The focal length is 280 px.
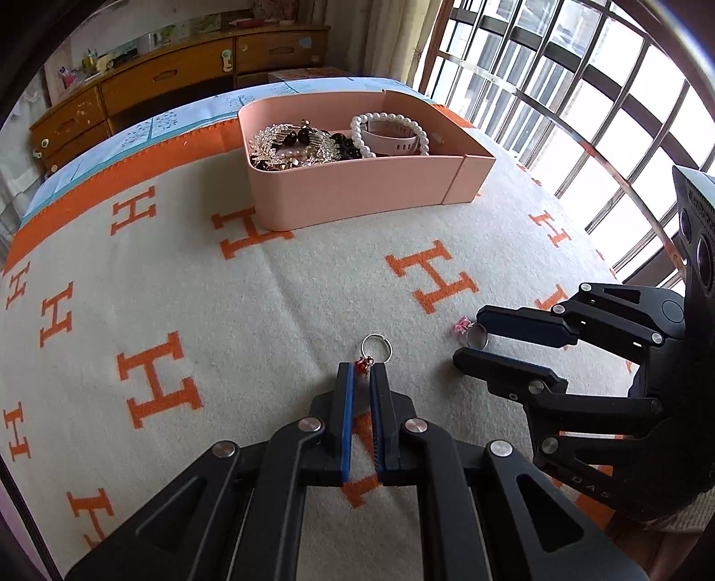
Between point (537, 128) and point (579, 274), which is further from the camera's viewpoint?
point (537, 128)

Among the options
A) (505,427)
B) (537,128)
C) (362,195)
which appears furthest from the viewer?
(537,128)

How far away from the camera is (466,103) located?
660mm

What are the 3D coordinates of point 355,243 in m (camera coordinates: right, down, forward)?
(0.000, -0.037, 0.168)

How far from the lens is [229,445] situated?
6.5 cm

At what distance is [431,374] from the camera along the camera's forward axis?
0.443 feet

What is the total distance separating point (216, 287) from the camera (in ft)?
0.459

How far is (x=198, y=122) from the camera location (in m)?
0.235

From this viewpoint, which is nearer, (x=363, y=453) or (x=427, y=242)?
(x=363, y=453)

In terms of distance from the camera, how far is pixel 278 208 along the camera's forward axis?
0.148 metres

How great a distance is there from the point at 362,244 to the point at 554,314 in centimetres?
12.1

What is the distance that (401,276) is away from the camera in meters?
0.161

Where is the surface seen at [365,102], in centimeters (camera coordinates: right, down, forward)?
(1.0, -19.6, 21.6)

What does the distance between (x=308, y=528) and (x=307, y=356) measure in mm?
84

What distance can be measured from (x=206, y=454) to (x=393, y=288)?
4.98 inches

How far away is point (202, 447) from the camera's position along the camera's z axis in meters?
0.100

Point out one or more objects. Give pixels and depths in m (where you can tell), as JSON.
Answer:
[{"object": "red stone", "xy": [374, 349], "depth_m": 0.137}, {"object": "pearl bracelet", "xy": [389, 133]}, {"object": "pink box", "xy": [357, 188], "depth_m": 0.157}]

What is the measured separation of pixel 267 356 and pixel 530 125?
784 millimetres
